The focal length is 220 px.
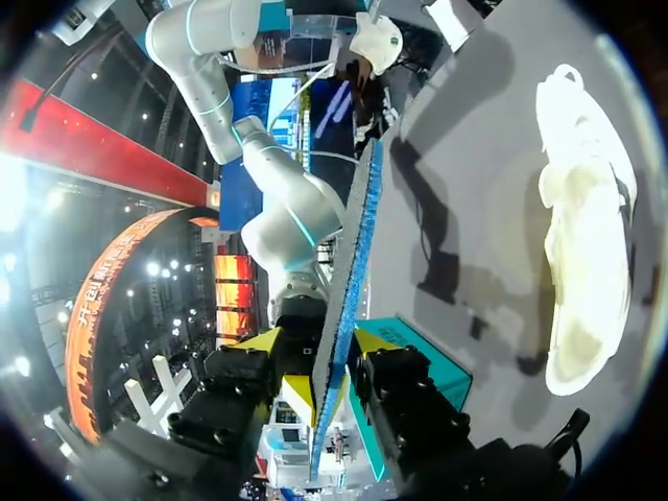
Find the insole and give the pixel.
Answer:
[353,235]

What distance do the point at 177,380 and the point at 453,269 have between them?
19.958ft

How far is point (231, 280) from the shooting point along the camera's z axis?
611.5 cm

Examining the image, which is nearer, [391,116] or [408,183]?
[408,183]

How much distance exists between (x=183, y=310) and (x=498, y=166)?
6660mm

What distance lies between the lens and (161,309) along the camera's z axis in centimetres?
416.7

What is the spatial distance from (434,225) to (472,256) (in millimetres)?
139

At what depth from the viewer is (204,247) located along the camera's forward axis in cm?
605.4

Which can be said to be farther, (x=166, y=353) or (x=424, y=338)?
(x=166, y=353)

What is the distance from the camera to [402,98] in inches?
70.38

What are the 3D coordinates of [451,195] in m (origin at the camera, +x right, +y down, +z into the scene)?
(0.244, -0.106, 0.374)

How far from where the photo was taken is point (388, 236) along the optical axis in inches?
28.35

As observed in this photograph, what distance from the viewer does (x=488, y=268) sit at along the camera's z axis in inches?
10.96

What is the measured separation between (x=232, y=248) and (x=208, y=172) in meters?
2.65

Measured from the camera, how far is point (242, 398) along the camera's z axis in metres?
0.06

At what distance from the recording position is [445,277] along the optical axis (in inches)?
15.91

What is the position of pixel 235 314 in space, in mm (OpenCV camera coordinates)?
(-2766, 1963, 6111)

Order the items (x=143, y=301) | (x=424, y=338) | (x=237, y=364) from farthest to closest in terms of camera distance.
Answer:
1. (x=143, y=301)
2. (x=424, y=338)
3. (x=237, y=364)
